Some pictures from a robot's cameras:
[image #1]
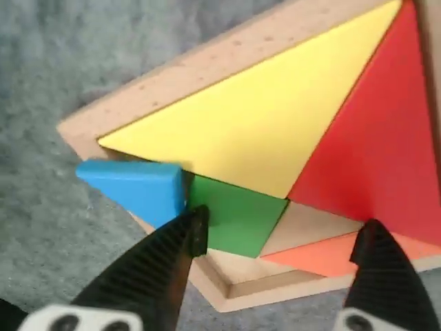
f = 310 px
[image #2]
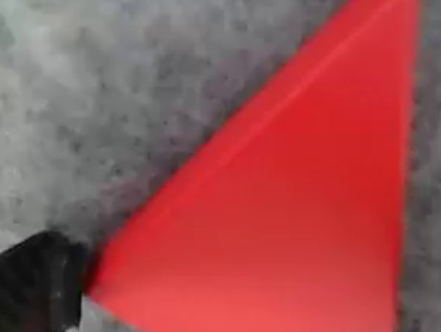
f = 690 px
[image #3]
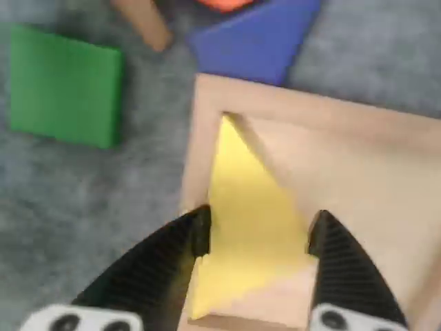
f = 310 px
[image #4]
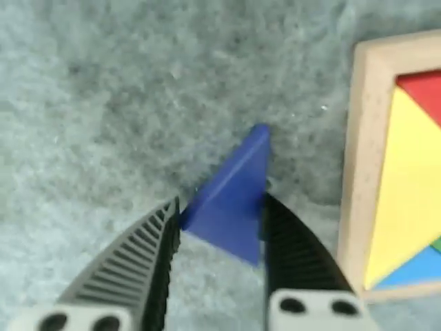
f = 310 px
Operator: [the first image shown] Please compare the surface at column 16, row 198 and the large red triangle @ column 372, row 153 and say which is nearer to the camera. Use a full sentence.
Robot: In the depth comparison of the surface at column 16, row 198 and the large red triangle @ column 372, row 153, the closer one is the large red triangle @ column 372, row 153.
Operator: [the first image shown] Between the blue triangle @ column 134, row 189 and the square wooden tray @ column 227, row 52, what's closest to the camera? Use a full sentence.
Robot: Of the blue triangle @ column 134, row 189 and the square wooden tray @ column 227, row 52, the camera is closer to the square wooden tray.
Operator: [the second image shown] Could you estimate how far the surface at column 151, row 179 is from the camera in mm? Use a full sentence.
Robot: The surface at column 151, row 179 sits 109 millimetres from the camera.
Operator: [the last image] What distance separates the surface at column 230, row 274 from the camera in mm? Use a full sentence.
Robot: The distance between the camera and the surface at column 230, row 274 comes out to 155 millimetres.
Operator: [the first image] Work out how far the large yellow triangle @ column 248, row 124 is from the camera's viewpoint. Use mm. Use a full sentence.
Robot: The camera sees the large yellow triangle @ column 248, row 124 at a depth of 95 millimetres.
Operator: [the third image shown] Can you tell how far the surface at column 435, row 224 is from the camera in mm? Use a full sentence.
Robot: Along the camera's viewing axis, the surface at column 435, row 224 is 137 millimetres out.
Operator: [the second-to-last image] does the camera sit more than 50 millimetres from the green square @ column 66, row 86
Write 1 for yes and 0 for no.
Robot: 1
